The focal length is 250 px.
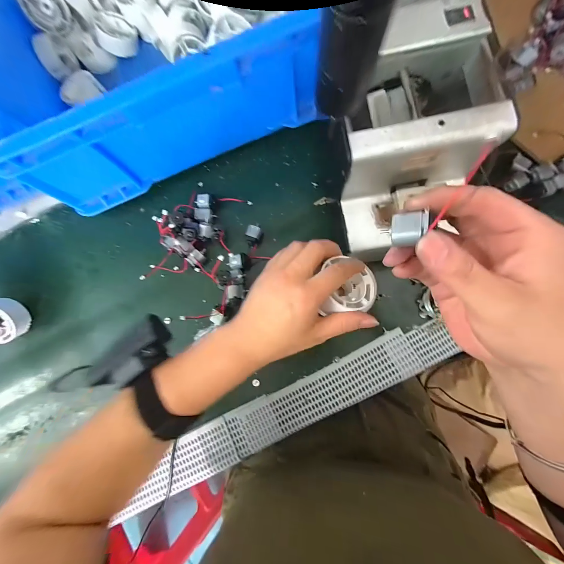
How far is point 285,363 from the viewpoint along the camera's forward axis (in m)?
0.383

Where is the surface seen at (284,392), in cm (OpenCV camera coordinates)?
(0.2, 13.6, 30.9)

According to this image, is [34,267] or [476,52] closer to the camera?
[476,52]

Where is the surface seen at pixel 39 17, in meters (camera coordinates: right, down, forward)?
(-0.333, -0.364, 0.348)

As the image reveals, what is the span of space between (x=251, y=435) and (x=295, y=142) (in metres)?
0.388

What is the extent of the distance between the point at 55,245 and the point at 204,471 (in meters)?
0.361

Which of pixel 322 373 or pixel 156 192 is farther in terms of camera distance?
pixel 156 192

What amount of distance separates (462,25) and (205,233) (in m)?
0.305

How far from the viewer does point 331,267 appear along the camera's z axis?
206 millimetres

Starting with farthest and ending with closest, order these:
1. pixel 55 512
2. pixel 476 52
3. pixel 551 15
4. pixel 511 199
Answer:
1. pixel 551 15
2. pixel 476 52
3. pixel 55 512
4. pixel 511 199

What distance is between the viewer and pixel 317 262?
21.4 centimetres

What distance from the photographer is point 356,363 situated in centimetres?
30.7

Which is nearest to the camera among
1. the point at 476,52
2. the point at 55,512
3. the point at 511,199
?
the point at 511,199

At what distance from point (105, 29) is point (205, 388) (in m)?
0.508

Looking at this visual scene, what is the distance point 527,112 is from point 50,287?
0.686m

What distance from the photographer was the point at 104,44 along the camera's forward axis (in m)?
0.368

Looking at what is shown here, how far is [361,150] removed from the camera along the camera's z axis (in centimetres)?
19.3

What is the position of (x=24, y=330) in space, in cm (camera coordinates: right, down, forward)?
(-34.2, 6.5, 33.4)

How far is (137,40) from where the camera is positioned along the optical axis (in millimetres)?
380

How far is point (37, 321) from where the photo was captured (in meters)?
0.351

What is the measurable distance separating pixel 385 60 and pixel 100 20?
413mm

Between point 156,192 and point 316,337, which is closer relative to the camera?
point 316,337

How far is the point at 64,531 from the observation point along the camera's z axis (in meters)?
0.178
